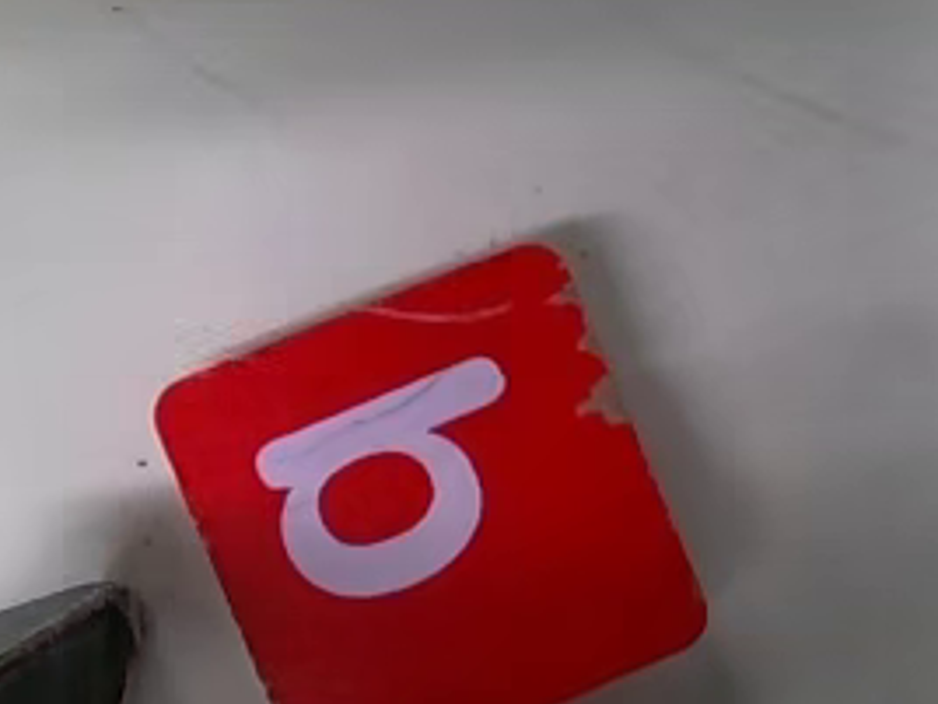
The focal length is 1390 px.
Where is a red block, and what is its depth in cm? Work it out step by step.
Location: (421, 492)
Opposite edges: (231, 599), (632, 431)
Apparent span = √((632 − 231)² + (599 − 431)²) = 435 px
Physical span ≈ 3.1 cm
Depth = focal length × physical span ÷ apparent span = 1390 × 3.1 ÷ 435 = 9.9 cm
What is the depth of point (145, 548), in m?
0.10
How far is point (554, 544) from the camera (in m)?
0.10
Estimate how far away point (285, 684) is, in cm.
9.6
